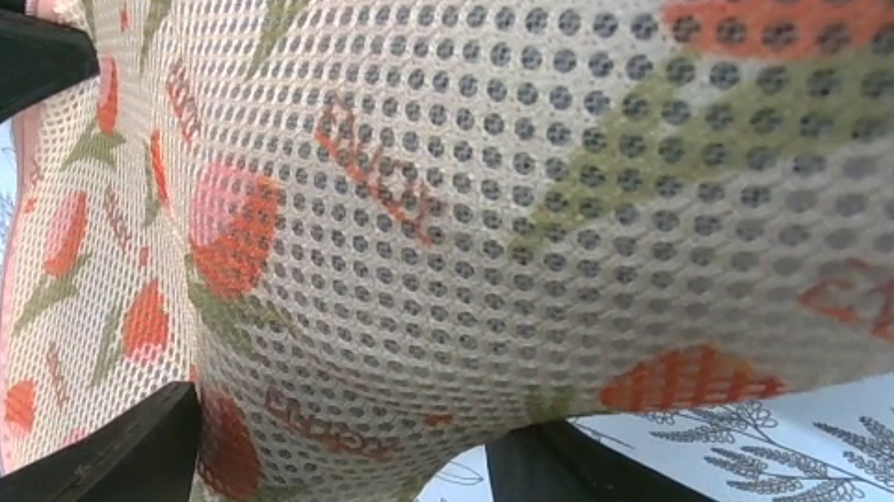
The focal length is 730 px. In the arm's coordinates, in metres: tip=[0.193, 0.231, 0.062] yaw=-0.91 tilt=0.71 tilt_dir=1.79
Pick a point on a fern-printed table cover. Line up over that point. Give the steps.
Fern-printed table cover: pixel (839, 463)
Going straight down, the gripper lands at: (339, 397)
Error right in the image: about 0.086 m
Error up in the image: about -0.008 m
Image right, in the arm's axes = (cos(yaw), sin(yaw)) = (cos(-0.91), sin(-0.91)) = (0.614, -0.790)
Image up, in the arm's axes = (-sin(yaw), cos(yaw)) = (0.790, 0.614)
Move = error right * image right + error up * image up = 0.086 * (0.614, -0.790) + (-0.008) * (0.790, 0.614) = (0.046, -0.073) m
Target = tip + move = (0.193, 0.231) + (0.046, -0.073) = (0.239, 0.158) m
Length of the move = sqrt(0.046^2 + (-0.073)^2) = 0.086 m
Lined up to begin with (within 0.02 m)? 0.086 >= 0.02, so no
